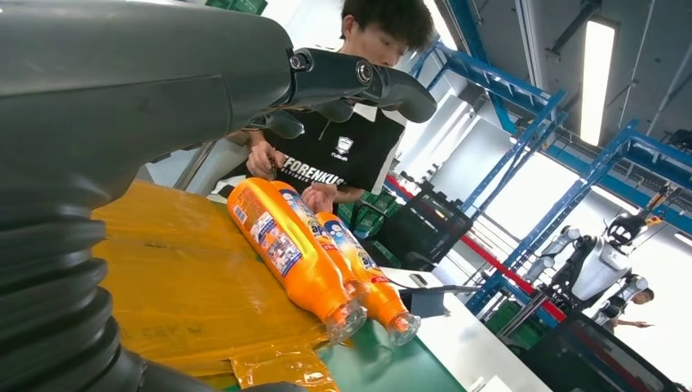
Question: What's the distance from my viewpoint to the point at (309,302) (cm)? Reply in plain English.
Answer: The point at (309,302) sits about 49.6 cm away.

